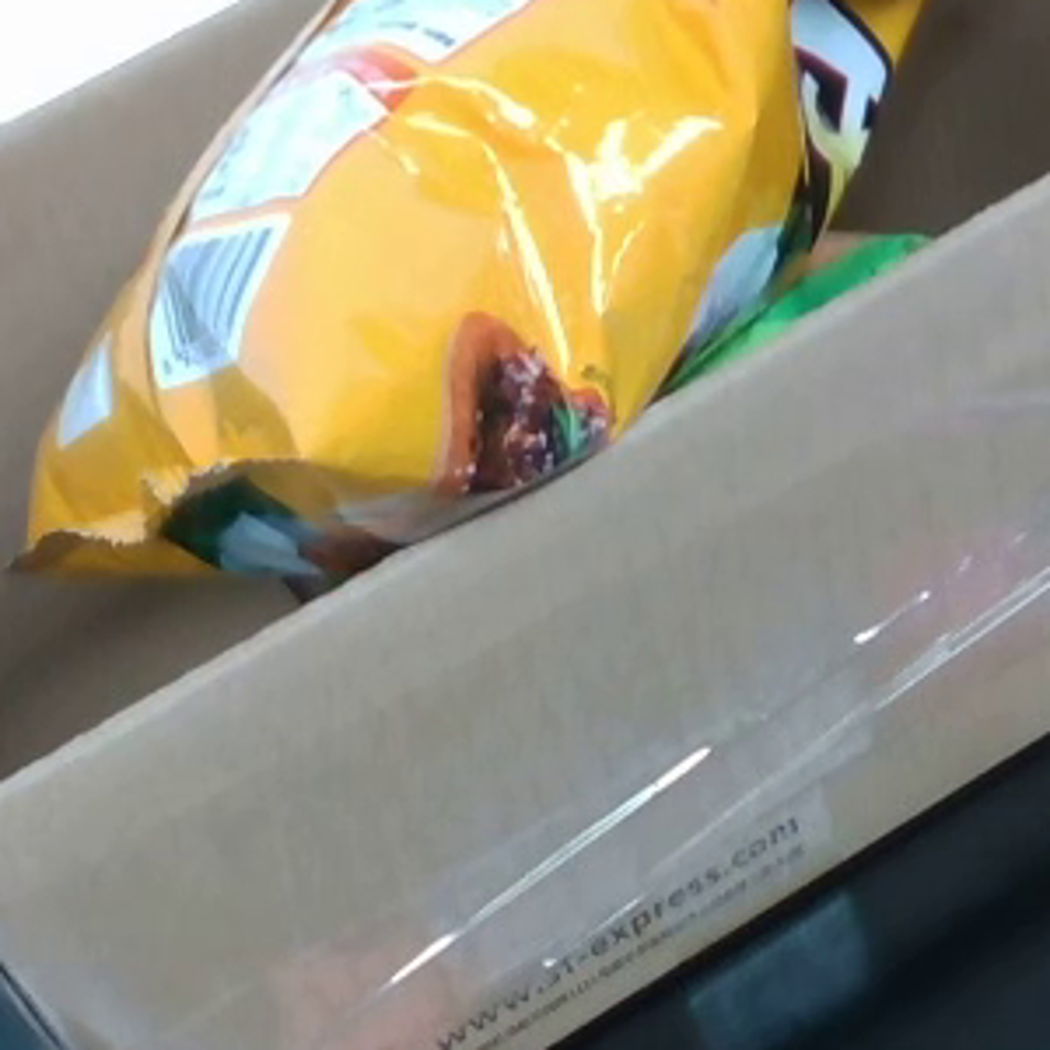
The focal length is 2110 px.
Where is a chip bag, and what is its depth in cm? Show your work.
Location: (551, 152)
Endpoints: (271, 80), (654, 397)
Apparent size = √((654 - 271)² + (397 - 80)²) = 497 px
Physical size ≈ 8.5 cm
Distance = focal length × physical size / apparent size = 2110 × 8.5 / 497 = 36.1 cm
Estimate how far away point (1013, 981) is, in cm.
46.4
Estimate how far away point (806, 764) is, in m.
0.46
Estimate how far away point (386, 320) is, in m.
0.33
